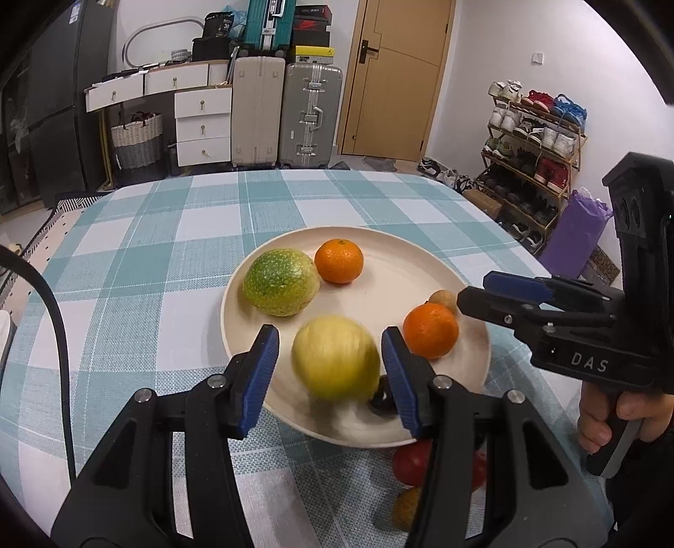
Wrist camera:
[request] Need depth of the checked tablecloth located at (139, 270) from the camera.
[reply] 22.7 centimetres.
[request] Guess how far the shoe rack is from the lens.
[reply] 115.1 centimetres.
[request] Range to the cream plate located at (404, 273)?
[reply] 27.2 centimetres.
